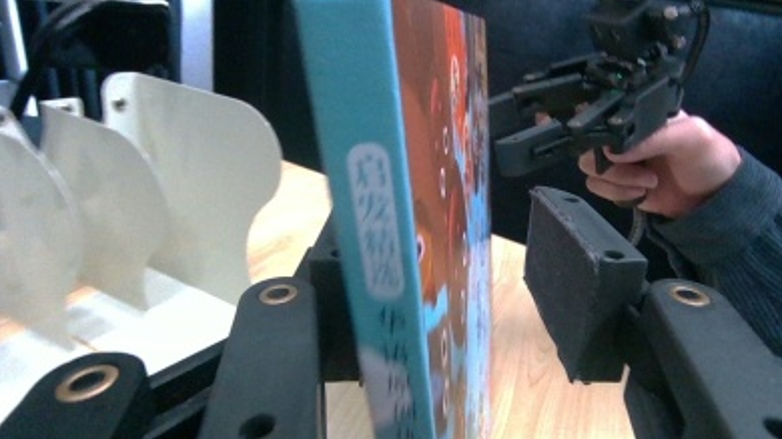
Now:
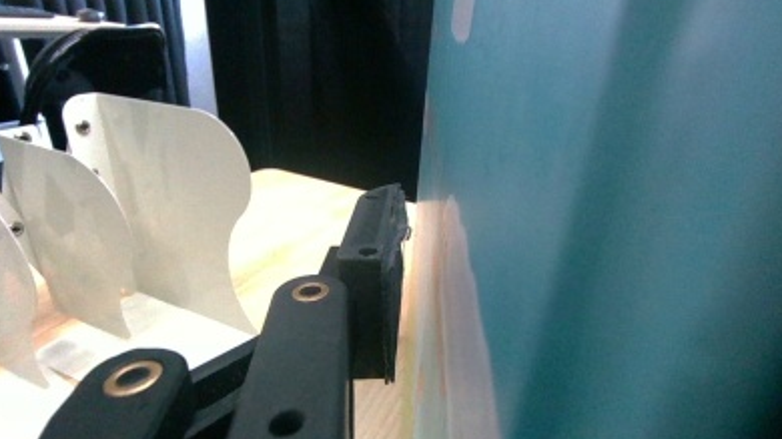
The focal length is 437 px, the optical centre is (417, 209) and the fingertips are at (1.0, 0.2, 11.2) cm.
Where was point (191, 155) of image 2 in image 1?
[218, 139]
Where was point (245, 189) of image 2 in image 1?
[274, 176]
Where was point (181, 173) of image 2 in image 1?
[205, 155]
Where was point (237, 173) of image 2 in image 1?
[267, 160]
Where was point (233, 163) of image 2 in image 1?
[263, 151]
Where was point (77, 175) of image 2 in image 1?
[113, 149]
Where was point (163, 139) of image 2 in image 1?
[191, 121]
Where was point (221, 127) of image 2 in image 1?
[256, 116]
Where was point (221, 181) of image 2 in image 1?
[247, 166]
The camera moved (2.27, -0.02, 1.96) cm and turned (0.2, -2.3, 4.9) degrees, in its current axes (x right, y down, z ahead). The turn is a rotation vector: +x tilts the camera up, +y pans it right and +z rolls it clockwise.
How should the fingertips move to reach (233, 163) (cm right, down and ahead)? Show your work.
Match in image 1: (263, 151)
Lens distortion: small
With the camera's turn undone = (263, 151) rotated by (-0.2, 2.3, -4.9) degrees = (278, 166)
Shift in x = 278 − 233 = 45 px
Pixels from centre = 278 − 417 = -139 px
Depth = (focal length × move right − pixels from centre × move ahead) / shift = (437 × 2.27 − (-139) × 1.96) / 45 = (991.99 − (-272.44)) / 45 = 1264.43 / 45 = 28.1 cm
Right of the camera = (x − centre x) × depth / focal length = (233 − 417) × 28.1 / 437 = -11.8 cm
Down from the camera = (y − centre y) × depth / focal length = (163 − 209) × 28.1 / 437 = -3.0 cm
From the fingertips = (right, down, depth) − fingertips = (-11.8, -3.0, 28.1) − (1.0, 0.2, 11.2) = (-12.8, -3.2, 16.9) cm
Would closing now pinch that exact spot? no
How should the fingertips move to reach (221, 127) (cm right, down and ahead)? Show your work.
Match in image 1: (256, 116)
Lens distortion: small
With the camera's turn undone = (256, 116) rotated by (-0.2, 2.3, -4.9) degrees = (269, 132)
Shift in x = 269 − 221 = 48 px
Pixels from centre = 269 − 417 = -148 px
Depth = (focal length × move right − pixels from centre × move ahead) / shift = (437 × 2.27 − (-148) × 1.96) / 48 = (991.99 − (-290.08)) / 48 = 1282.07 / 48 = 26.7 cm
Right of the camera = (x − centre x) × depth / focal length = (221 − 417) × 26.7 / 437 = -12.0 cm
Down from the camera = (y − centre y) × depth / focal length = (127 − 209) × 26.7 / 437 = -5.0 cm
From the fingertips = (right, down, depth) − fingertips = (-12.0, -5.0, 26.7) − (1.0, 0.2, 11.2) = (-13.0, -5.2, 15.5) cm
Would closing now pinch that exact spot? no
